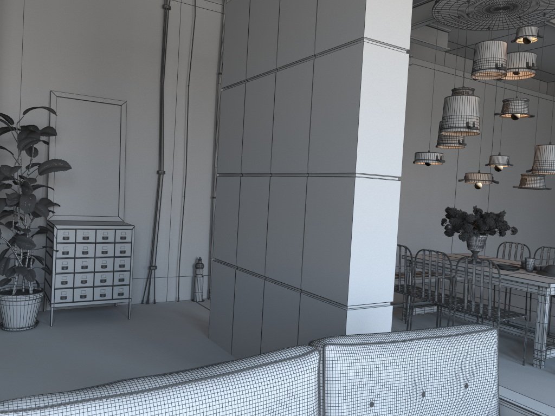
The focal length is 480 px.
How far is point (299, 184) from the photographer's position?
3.44 metres

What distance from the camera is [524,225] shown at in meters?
10.1

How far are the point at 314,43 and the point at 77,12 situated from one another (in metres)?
3.39

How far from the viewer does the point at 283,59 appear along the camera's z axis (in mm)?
3672

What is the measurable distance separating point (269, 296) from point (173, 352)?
3.84 ft

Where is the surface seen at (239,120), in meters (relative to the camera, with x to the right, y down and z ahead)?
(-0.33, -0.78, 4.27)

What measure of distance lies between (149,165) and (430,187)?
5.05 meters

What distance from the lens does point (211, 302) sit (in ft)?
15.4

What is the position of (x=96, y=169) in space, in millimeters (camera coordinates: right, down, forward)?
(-2072, -443, 5493)

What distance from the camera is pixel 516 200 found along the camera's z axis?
9913 millimetres

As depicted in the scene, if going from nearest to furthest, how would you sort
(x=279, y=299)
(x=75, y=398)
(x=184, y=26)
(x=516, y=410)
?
(x=75, y=398) < (x=516, y=410) < (x=279, y=299) < (x=184, y=26)

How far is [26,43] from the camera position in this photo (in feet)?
16.9

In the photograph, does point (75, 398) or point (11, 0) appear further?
point (11, 0)

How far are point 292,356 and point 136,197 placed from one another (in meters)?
4.62

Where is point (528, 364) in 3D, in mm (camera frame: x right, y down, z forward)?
(2330, 1459, 4468)

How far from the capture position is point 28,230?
4.55m

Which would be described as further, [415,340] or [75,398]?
[415,340]

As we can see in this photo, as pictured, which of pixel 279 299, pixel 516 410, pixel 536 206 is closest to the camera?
pixel 516 410

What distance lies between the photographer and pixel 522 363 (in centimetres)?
450

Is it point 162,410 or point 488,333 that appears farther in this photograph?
point 488,333

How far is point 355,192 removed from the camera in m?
2.94

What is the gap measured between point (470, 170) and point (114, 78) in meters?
6.62

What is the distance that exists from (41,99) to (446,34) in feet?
19.6
